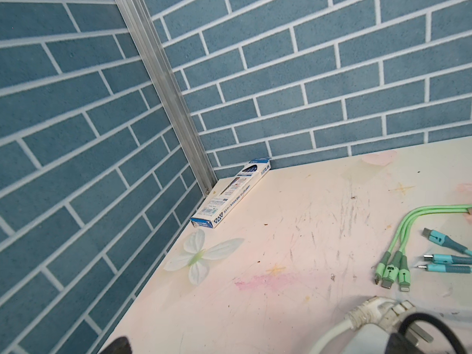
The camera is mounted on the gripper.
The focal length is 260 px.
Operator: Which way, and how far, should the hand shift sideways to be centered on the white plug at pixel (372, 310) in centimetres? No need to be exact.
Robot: right by 10
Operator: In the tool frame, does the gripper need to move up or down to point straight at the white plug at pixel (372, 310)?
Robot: down
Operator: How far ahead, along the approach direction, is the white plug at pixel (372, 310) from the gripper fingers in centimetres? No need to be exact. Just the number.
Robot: 10
